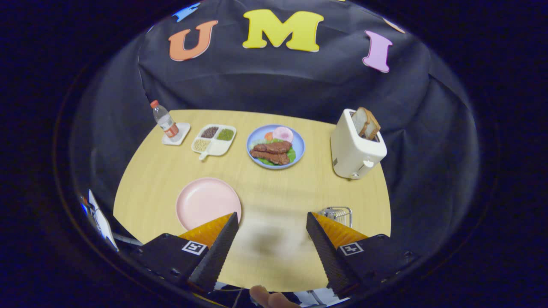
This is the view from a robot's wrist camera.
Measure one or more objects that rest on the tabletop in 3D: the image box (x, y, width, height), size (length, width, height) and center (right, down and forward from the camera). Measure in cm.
white toaster: [331, 109, 56, 70]; [22.0, 13.1, 16.4]; [24.3, -2.1, 40.5] cm

